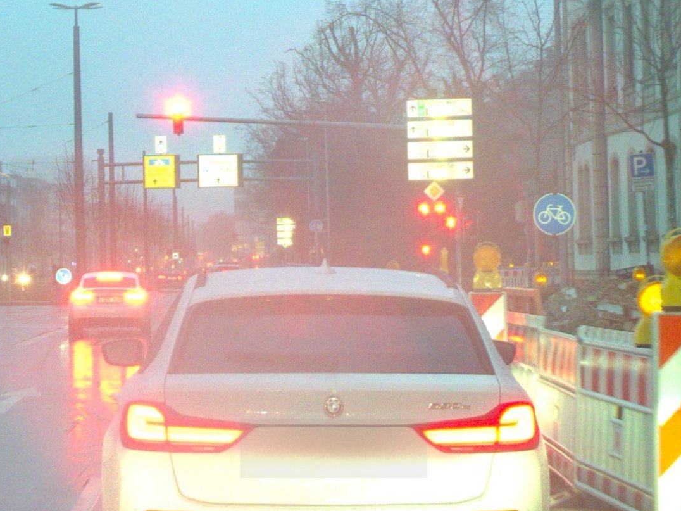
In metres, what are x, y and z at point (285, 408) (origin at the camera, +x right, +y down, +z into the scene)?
(-0.20, 0.54, 7.74)

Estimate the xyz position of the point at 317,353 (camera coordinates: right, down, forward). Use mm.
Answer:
(-83, 350, 7786)

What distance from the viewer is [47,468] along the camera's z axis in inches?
303

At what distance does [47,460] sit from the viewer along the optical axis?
7.68 metres

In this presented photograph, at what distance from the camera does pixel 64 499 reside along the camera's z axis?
25.4 feet

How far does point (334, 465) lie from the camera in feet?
25.5

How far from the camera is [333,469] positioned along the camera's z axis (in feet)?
25.4

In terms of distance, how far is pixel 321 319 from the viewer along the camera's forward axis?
7858 millimetres

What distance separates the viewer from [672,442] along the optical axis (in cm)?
988

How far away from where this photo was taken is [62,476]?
25.2 ft

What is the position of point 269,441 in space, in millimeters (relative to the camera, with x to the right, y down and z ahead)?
(-254, 663, 7753)

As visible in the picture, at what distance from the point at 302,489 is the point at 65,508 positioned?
0.85 meters

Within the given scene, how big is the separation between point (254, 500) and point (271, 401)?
357 mm

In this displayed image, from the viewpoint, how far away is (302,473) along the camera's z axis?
7734 mm
